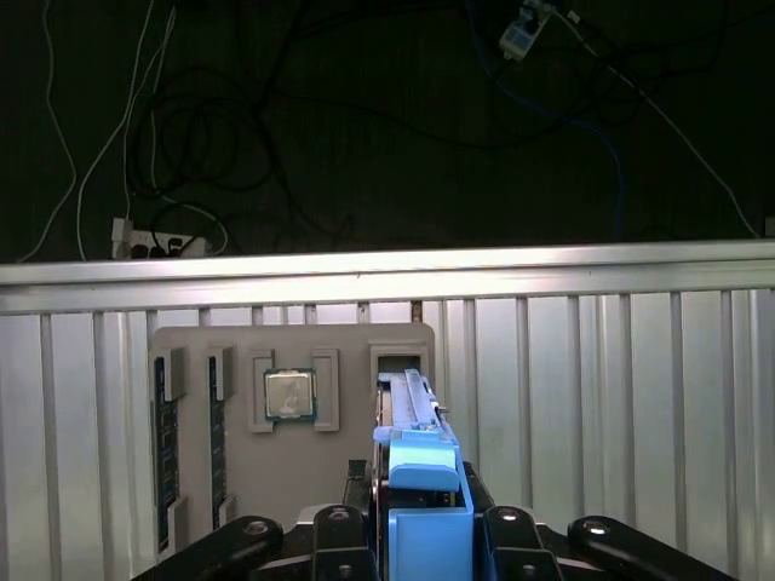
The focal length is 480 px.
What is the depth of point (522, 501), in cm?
36.5
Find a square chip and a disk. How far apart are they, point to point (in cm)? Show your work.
Square chip: pixel (292, 396), depth: about 34.1 cm
Disk: pixel (420, 479), depth: about 12.5 cm
Gap in the image plane: about 8.0 cm
Depth gap = 34.1 - 12.5 = 21.6 cm
Total distance = sqrt(gap in the image plane^2 + depth gap^2) = sqrt(8.0^2 + 21.6^2) = 23.0 cm
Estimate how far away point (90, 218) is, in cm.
119.1
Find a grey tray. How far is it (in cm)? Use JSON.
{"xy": [292, 472], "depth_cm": 35.5}
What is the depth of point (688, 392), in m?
0.37
